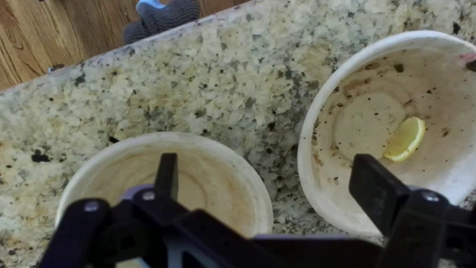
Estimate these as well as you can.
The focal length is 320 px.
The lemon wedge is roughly 27 millimeters across.
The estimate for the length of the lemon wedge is 52 millimeters.
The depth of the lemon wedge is 356 millimeters.
